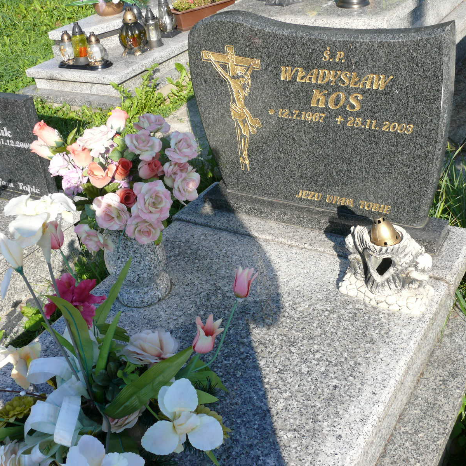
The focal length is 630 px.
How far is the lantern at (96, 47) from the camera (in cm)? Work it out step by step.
Edge pixels: (92, 32), (100, 66)
Physical span ≈ 21.7 cm
Span in the image = √((100 - 92)² + (66 - 32)²) = 35 px
Depth = focal length × physical span / span in the image = 630 × 21.7 / 35 = 390.6 cm
